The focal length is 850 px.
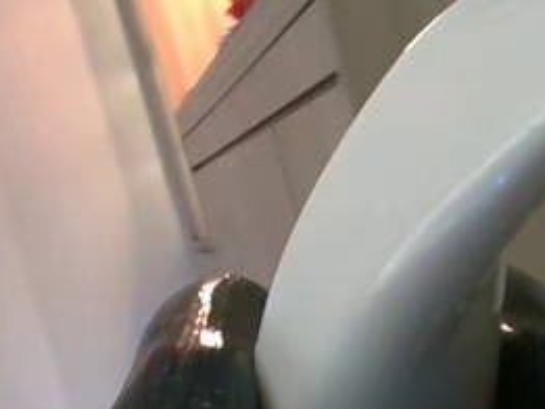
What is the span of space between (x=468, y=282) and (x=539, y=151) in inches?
0.39

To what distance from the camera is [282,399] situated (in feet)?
0.215

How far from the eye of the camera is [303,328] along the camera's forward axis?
65mm

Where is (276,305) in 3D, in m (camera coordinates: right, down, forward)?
(0.000, 0.008, 0.070)

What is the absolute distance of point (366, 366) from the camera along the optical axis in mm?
61

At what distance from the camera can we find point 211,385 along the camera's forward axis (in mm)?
64

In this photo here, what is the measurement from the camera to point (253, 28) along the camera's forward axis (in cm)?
128.7

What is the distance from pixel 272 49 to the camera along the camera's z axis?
3.974 feet

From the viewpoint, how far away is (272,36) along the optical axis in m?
1.187

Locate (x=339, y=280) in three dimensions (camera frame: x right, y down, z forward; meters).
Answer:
(0.005, 0.006, 0.064)

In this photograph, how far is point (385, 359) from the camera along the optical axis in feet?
0.199

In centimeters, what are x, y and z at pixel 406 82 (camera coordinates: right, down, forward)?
(1.1, -1.0, 7.2)

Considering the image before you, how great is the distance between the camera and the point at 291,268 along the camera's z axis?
71 millimetres

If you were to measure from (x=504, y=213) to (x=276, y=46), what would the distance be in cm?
115.7
